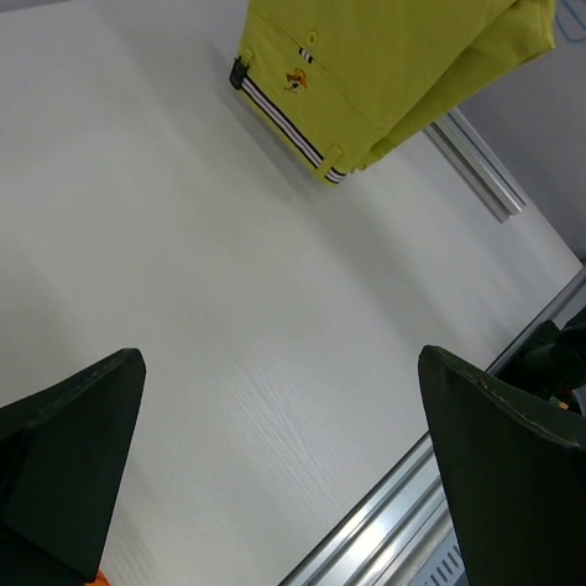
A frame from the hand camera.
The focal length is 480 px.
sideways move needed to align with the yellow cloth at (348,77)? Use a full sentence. The lateral offset of the yellow cloth at (348,77) from the gripper fingertips is 6.9 cm to the right.
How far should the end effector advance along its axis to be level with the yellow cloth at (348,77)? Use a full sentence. Along the tool axis, the yellow cloth at (348,77) sits beyond the tool tip by 41.0 cm.
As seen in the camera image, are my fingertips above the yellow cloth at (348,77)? No.
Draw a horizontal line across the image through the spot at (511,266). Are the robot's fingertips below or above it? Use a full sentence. In the image, the robot's fingertips are below the spot at (511,266).
